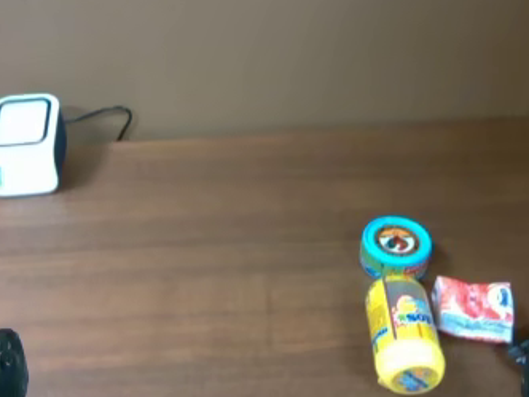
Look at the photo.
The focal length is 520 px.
The side offset from the fingertips to the yellow container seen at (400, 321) works out to 11cm to the right.
In this image, the depth of the yellow container is roughly 44cm.
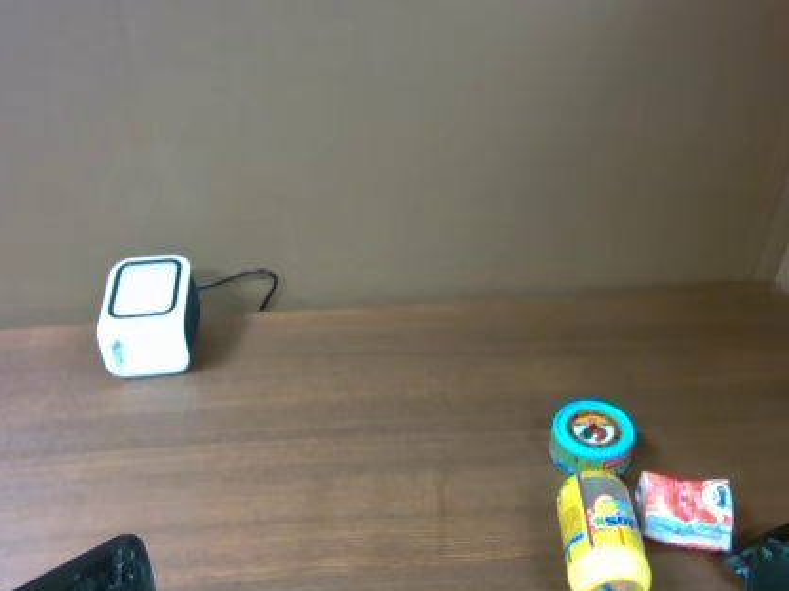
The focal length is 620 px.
The side offset from the fingertips to the yellow container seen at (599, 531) works out to 10cm to the right.
In this image, the depth of the yellow container is roughly 43cm.
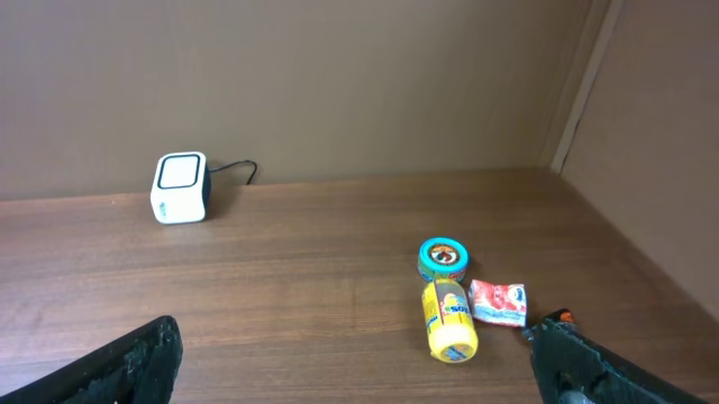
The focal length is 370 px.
The side offset from the fingertips to the yellow container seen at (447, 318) works out to 11cm to the right.
In this image, the depth of the yellow container is roughly 43cm.
